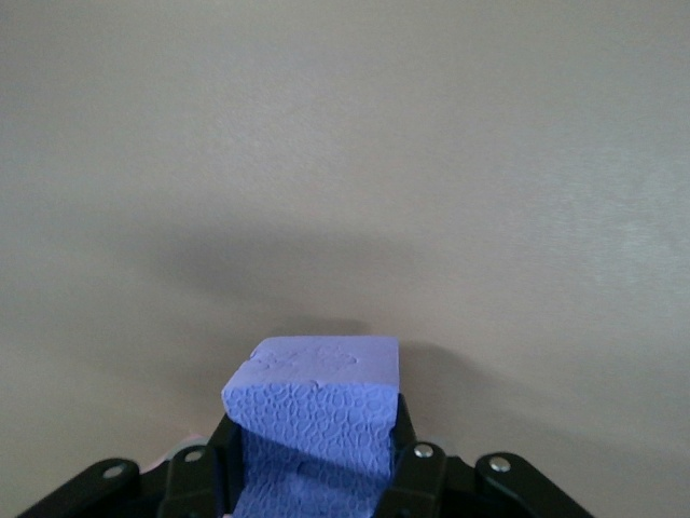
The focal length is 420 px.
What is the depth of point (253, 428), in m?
0.129
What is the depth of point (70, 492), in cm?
9.8
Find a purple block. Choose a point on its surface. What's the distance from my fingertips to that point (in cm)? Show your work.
Where the fingertips would meet: pixel (320, 412), depth ~ 16.4 cm
Purple block: pixel (313, 399), depth ~ 12.6 cm
Forward = object depth - fingertip depth = 12.6 - 16.4 = -3.8 cm
Right of the fingertips ~ 0.0 cm
Down from the fingertips ~ -1.8 cm
Straight-line distance = sqrt(forward**2 + right**2 + down**2) = sqrt((-3.8)**2 + 0.0**2 + (-1.8)**2) = 4.2 cm
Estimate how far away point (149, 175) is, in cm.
24.4
